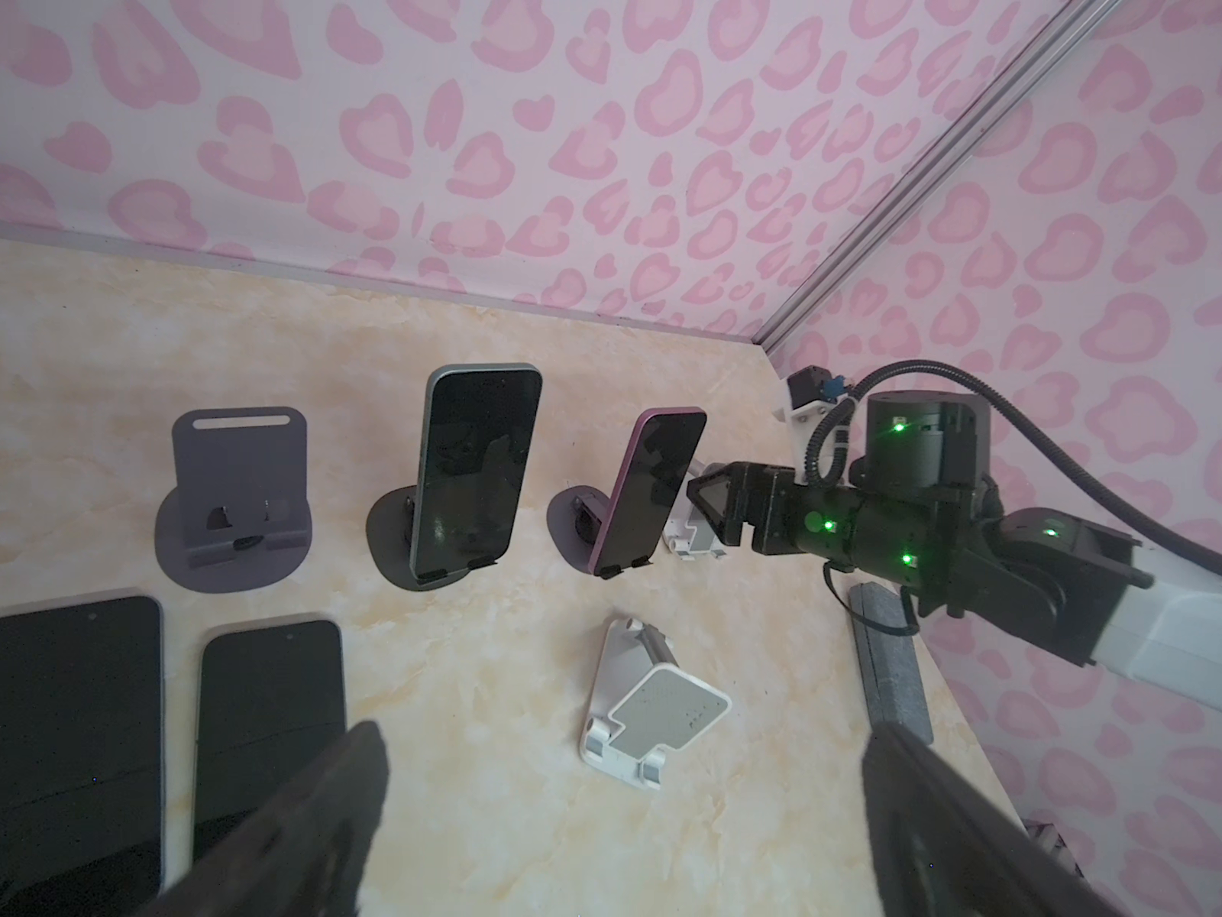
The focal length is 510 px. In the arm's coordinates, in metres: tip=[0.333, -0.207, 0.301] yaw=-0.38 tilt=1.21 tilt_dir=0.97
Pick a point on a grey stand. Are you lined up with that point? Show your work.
Grey stand: pixel (233, 520)
Where the gripper would land, going straight down: (353, 860)
Error right in the image: about -0.116 m
Error up in the image: about 0.141 m
Image right, in the arm's axes = (cos(yaw), sin(yaw)) = (cos(-0.38), sin(-0.38)) = (0.929, -0.371)
Image up, in the arm's axes = (-sin(yaw), cos(yaw)) = (0.371, 0.929)
Move = error right * image right + error up * image up = -0.116 * (0.929, -0.371) + 0.141 * (0.371, 0.929) = (-0.055, 0.174) m
New position = tip + move = (0.333, -0.207) + (-0.055, 0.174) = (0.278, -0.033) m
Distance to move = sqrt((-0.055)^2 + 0.174^2) = 0.182 m
Lined up (within 0.02 m)? 0.182 >= 0.02, so no
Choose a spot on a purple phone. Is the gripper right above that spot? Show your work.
Purple phone: pixel (670, 428)
Where the gripper would land, going straight down: (353, 860)
Error right in the image: about 0.124 m
Error up in the image: about 0.237 m
Image right, in the arm's axes = (cos(yaw), sin(yaw)) = (cos(-0.38), sin(-0.38)) = (0.929, -0.371)
Image up, in the arm's axes = (-sin(yaw), cos(yaw)) = (0.371, 0.929)
Move = error right * image right + error up * image up = 0.124 * (0.929, -0.371) + 0.237 * (0.371, 0.929) = (0.203, 0.174) m
New position = tip + move = (0.333, -0.207) + (0.203, 0.174) = (0.536, -0.033) m
Distance to move = sqrt(0.203^2 + 0.174^2) = 0.267 m
Lined up (within 0.02 m)? 0.267 >= 0.02, so no
